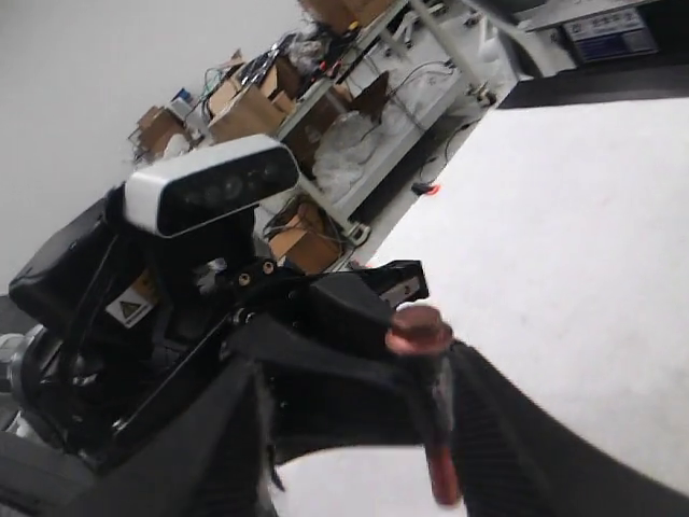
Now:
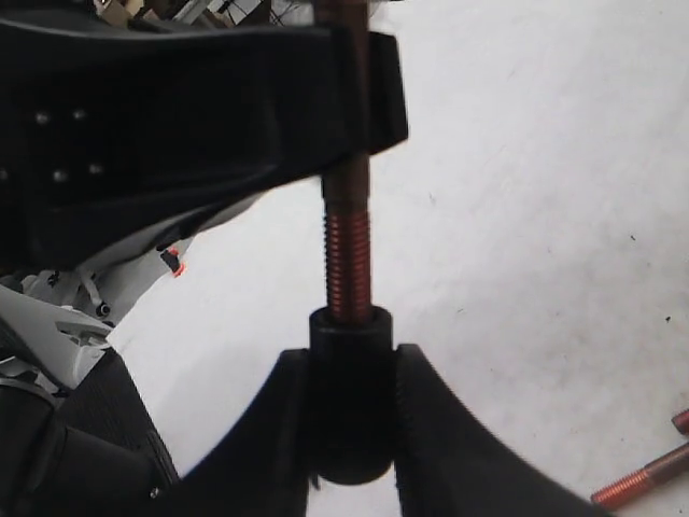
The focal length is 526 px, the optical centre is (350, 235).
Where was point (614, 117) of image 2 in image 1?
out of view
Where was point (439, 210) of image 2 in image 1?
[529, 295]
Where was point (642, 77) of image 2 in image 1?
out of view
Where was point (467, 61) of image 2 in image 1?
[562, 142]
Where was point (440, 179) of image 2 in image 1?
[531, 263]
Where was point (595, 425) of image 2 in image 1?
out of view
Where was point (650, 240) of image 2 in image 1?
out of view
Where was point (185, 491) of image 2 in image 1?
on the gripper
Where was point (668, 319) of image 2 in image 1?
out of view
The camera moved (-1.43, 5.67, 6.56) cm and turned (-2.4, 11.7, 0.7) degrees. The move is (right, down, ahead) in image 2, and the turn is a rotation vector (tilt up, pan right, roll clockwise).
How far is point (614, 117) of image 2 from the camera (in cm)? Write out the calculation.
Same point in image 1: out of view, so can't triangulate
Estimated depth ≈ 42.0 cm
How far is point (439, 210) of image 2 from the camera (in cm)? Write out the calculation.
Same point in image 1: (529, 295)
Lens distortion: small
With the camera's turn undone = (529, 295) rotated by (2.4, -11.7, -0.7) degrees = (416, 269)
Parallax in y = 269 − 210 = 59 px
Pixels from centre = 269 − 235 = 34 px
Depth = (focal length × move down − pixels from centre × move ahead) / parallax = (526 × 5.67 − 34 × 6.56) / 59 = (2982.42 − 223.04) / 59 = 2759.38 / 59 = 46.8 cm
